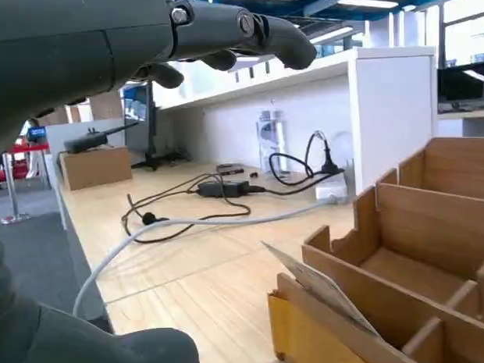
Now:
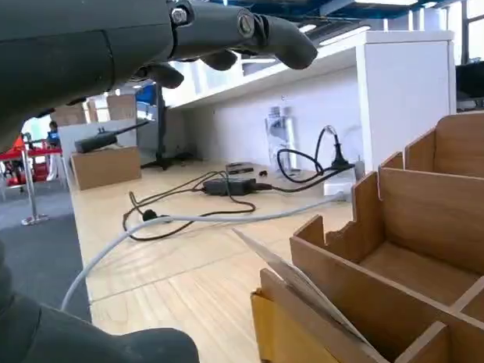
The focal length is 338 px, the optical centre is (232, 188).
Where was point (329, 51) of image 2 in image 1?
[322, 64]
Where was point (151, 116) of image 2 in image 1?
[139, 116]
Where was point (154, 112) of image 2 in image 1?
[144, 113]
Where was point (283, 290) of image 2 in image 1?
[301, 292]
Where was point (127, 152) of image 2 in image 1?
[119, 153]
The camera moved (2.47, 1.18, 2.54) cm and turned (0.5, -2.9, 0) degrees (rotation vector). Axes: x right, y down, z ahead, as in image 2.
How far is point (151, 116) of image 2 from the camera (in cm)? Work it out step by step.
In image 1: (139, 116)
Lens distortion: small
Corrected for the turn = (139, 116) rotated by (-0.5, 2.9, 0) degrees = (157, 120)
Shift in x = 157 − 151 = 6 px, too small to triangulate
Estimated depth ≈ 127.7 cm
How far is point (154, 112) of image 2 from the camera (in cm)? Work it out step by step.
In image 1: (144, 113)
Lens distortion: small
Corrected for the turn = (144, 113) rotated by (-0.5, 2.9, 0) degrees = (162, 117)
Shift in x = 162 − 154 = 8 px, too small to triangulate
Estimated depth ≈ 123.4 cm
